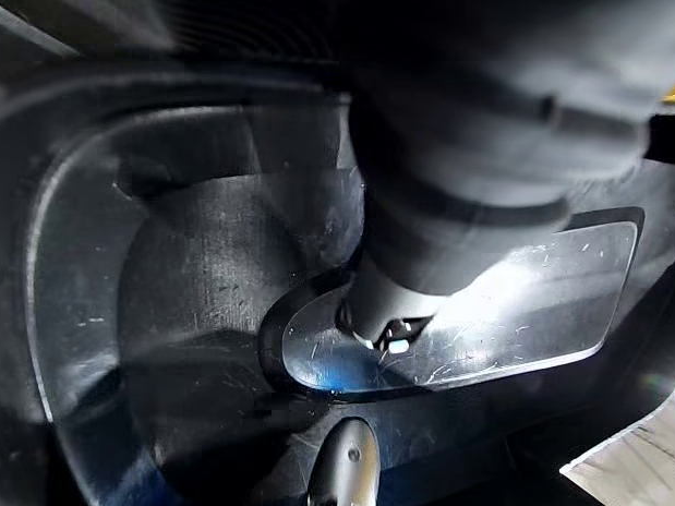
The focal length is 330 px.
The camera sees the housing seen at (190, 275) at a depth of 10.1 cm.
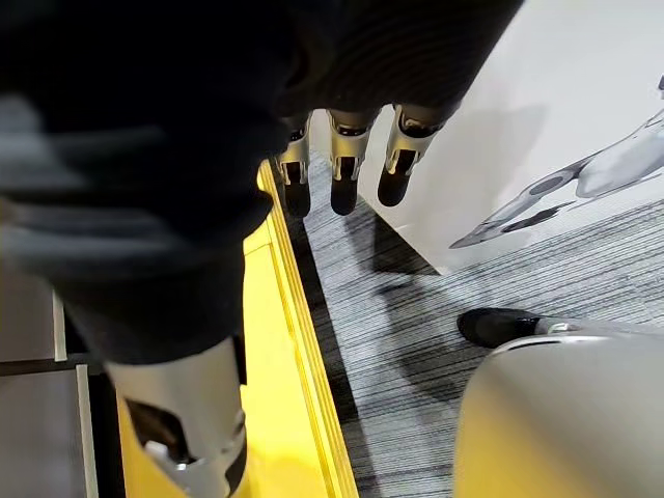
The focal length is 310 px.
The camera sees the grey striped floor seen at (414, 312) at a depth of 57.0 cm.
